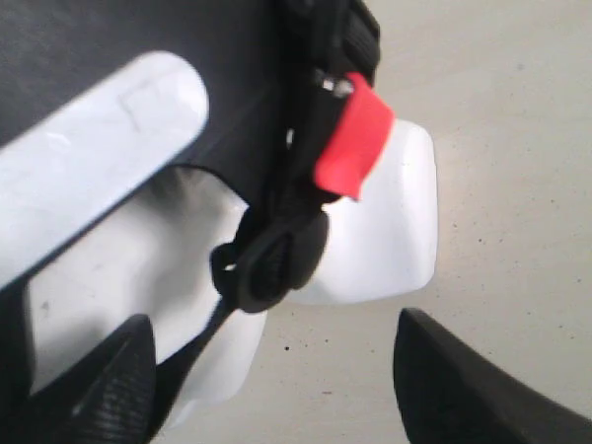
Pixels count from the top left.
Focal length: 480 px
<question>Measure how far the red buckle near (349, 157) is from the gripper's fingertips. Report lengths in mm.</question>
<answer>50 millimetres</answer>
